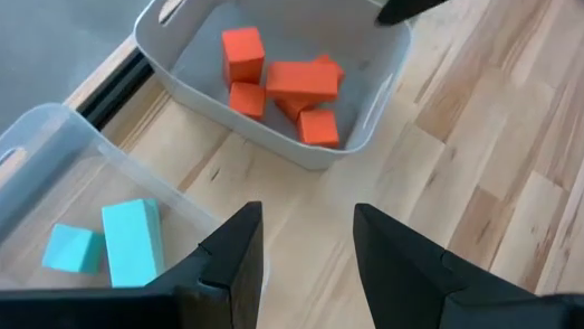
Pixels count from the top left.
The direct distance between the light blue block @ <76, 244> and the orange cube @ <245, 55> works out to 18.9 centimeters.
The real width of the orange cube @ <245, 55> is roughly 3.2 centimeters.
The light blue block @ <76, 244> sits 25.9 centimeters from the camera.
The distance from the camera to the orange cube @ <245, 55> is 29.0 centimeters.
